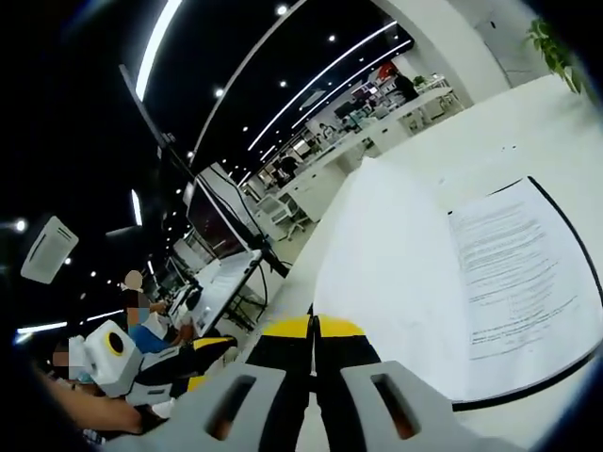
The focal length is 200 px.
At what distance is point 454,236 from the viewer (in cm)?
24.5

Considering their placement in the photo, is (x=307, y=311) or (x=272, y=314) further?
(x=272, y=314)

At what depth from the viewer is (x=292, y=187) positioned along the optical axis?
3013mm

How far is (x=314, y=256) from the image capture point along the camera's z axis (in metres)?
0.580

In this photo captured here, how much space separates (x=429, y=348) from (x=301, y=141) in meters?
6.101

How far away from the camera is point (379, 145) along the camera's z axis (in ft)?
6.803

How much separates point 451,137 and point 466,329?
26.27 inches

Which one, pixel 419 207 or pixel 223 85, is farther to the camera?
pixel 223 85

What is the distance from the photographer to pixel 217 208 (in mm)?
435

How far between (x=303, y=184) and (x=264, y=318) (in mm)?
2457

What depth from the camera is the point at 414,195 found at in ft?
1.449

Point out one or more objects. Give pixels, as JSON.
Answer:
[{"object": "printed page", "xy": [518, 282]}]

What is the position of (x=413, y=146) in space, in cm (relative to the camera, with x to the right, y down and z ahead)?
(44.9, -36.8, 72.4)

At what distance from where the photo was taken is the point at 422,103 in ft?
5.403

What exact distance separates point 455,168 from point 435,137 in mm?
343

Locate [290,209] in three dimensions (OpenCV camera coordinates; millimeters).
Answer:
(-311, -354, 3243)

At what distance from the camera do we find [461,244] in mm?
225

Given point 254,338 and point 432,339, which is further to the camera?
point 254,338
